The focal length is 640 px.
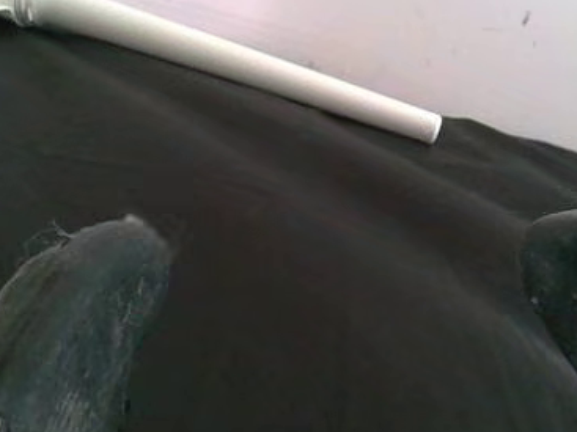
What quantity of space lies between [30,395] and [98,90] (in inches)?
15.61

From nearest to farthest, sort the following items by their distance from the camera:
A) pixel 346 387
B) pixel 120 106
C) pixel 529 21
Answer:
pixel 346 387 < pixel 120 106 < pixel 529 21

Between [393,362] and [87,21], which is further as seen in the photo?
[87,21]

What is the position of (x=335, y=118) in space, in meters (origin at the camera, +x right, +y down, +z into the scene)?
(0.041, -0.085, 0.545)

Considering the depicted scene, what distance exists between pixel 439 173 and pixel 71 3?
0.325m

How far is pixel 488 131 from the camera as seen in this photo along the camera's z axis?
639 mm

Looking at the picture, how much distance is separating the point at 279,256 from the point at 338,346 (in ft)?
0.203

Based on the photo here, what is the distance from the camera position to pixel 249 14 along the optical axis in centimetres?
63.8

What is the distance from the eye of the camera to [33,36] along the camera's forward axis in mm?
495

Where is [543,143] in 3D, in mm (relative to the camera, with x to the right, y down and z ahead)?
(262, -75, 646)

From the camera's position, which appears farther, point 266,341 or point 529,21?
point 529,21

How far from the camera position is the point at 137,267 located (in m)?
0.089

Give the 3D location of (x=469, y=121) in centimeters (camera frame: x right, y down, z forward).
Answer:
(18.8, -9.8, 65.4)

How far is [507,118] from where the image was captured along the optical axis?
656 mm

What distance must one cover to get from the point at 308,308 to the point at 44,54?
30.6 cm

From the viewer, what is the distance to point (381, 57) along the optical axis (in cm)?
64.3

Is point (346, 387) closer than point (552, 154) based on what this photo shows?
Yes

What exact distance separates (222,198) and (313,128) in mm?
149

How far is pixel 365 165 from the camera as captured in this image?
441 millimetres

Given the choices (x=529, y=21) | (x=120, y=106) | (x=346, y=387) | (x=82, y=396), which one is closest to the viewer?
(x=82, y=396)

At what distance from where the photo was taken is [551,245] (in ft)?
0.302

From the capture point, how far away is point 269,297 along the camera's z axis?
0.934 feet

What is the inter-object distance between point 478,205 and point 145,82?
0.843 feet
